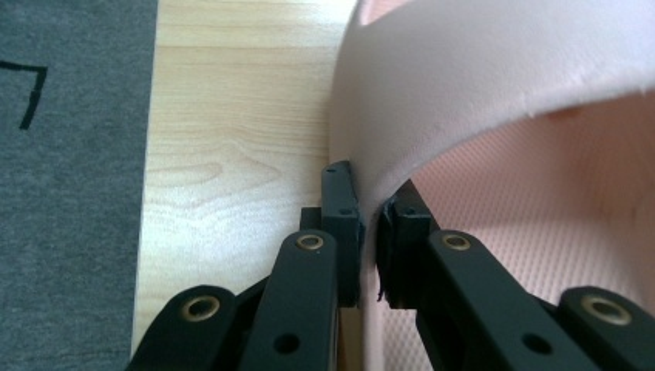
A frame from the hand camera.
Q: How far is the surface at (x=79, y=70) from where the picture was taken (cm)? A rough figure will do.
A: 86 centimetres
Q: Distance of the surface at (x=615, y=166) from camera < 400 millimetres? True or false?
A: true
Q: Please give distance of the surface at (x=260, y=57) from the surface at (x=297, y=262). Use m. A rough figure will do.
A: 0.13 metres
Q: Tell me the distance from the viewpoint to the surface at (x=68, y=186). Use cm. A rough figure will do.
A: 77 centimetres
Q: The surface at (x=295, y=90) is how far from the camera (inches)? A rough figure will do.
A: 6 inches
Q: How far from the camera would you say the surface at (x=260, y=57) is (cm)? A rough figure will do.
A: 16 centimetres
